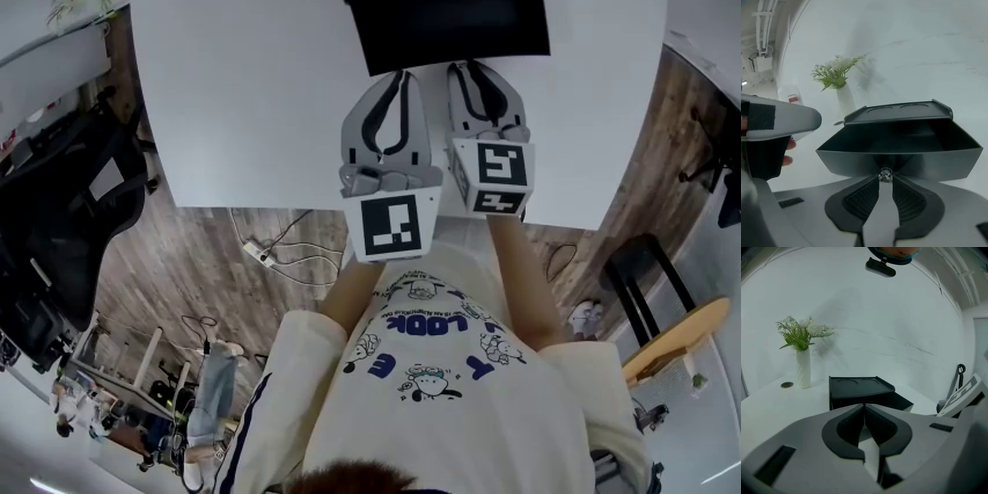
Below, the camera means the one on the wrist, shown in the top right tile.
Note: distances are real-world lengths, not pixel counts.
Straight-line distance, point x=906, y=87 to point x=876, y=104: 0.157 metres.
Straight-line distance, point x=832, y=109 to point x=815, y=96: 0.286 metres.
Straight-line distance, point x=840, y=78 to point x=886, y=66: 0.182 metres.
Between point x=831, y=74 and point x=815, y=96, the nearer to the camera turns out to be point x=831, y=74.
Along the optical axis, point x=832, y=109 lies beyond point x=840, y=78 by 0.340 metres.
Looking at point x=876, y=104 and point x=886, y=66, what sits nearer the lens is point x=886, y=66.
